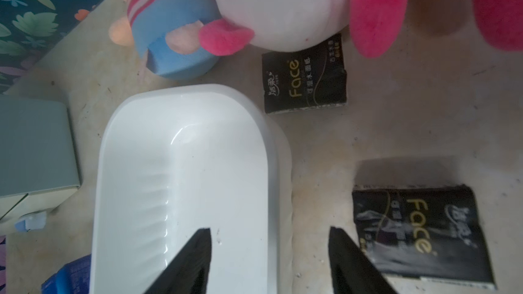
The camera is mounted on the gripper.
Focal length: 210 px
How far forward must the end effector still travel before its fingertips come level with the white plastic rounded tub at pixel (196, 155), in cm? 11.4 cm
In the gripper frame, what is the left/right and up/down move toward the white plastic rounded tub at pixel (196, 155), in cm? Left 6.8 cm, then down 3.5 cm
